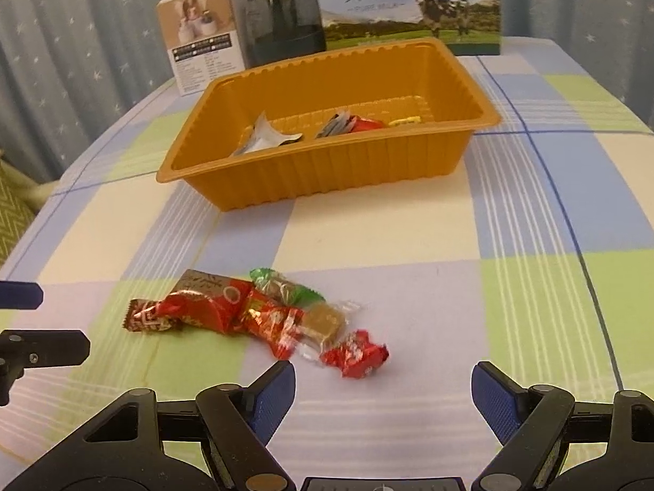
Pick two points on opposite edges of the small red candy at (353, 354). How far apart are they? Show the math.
Actual span ≈ 2.3 cm
Endpoints: (342, 339), (367, 375)
Span in pixels = √((367 − 342)² + (375 − 339)²) = 44 px
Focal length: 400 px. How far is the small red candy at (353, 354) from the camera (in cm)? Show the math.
Depth = focal length × actual span / span in pixels = 400 × 2.3 / 44 = 20.9 cm
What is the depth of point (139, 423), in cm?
6.8
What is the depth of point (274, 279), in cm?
24.3
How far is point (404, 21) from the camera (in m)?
0.515
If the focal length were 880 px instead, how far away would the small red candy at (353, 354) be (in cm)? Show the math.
Depth = focal length × actual span / span in pixels = 880 × 2.3 / 44 = 46.0 cm
